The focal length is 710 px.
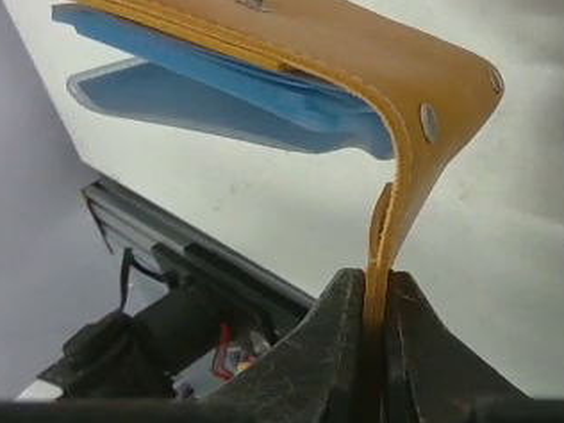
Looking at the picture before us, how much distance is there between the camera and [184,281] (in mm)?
630

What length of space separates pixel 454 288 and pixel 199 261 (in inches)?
12.86

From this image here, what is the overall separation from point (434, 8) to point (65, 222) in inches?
27.24

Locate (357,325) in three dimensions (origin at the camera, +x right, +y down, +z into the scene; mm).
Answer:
(12, 18, 108)

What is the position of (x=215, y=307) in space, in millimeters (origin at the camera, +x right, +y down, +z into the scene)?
(-54, 80, 604)

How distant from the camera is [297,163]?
1.239 feet

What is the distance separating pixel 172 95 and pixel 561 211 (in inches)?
5.75

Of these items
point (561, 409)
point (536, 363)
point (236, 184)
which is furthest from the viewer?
point (236, 184)

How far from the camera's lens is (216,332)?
607mm

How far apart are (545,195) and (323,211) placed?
162mm

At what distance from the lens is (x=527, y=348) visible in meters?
0.289

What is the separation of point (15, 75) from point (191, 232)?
0.309 metres

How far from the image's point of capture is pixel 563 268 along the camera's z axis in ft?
0.805

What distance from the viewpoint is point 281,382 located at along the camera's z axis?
85 millimetres

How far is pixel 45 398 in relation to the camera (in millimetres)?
538

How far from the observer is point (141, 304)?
87.4 centimetres

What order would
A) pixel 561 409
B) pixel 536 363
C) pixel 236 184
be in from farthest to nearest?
pixel 236 184, pixel 536 363, pixel 561 409

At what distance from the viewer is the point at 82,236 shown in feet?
2.845

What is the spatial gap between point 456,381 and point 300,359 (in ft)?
0.068

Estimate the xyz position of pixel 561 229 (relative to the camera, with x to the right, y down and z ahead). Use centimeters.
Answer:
(9.8, 0.6, 23.6)

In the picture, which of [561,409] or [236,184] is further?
[236,184]

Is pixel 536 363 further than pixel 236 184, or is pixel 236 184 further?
pixel 236 184
